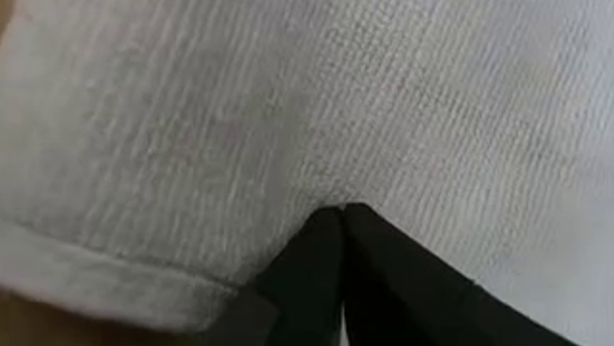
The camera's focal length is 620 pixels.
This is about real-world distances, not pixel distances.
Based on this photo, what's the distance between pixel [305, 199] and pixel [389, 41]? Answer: 31 mm
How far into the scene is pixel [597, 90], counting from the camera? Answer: 130 mm
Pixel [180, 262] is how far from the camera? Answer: 93 mm
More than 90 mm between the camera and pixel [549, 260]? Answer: yep
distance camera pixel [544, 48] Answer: 122 mm
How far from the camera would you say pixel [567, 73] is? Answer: 126 mm
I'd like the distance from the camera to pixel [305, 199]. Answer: 104 mm
